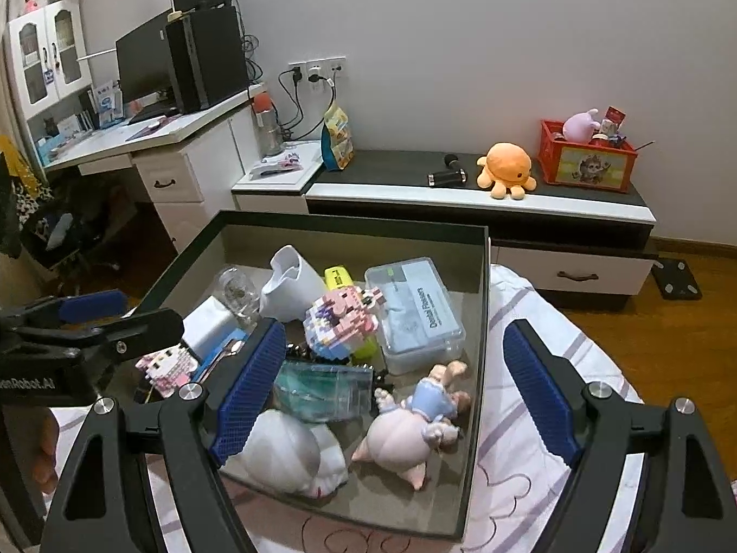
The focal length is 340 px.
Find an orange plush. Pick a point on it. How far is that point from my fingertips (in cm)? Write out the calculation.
Where the fingertips would meet: pixel (394, 328), depth ≈ 12.9 cm
Orange plush: pixel (506, 164), depth ≈ 94.5 cm
Ahead = object depth - fingertip depth = 94.5 - 12.9 = 81.6 cm
Right of the fingertips ≈ 34.0 cm
Down from the fingertips ≈ -25.3 cm
Distance = √(ahead² + right² + down²) = √(81.6² + 34.0² + (-25.3)²) = 91.9 cm
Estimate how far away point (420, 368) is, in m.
0.23
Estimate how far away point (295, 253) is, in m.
0.27
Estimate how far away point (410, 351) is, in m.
0.21
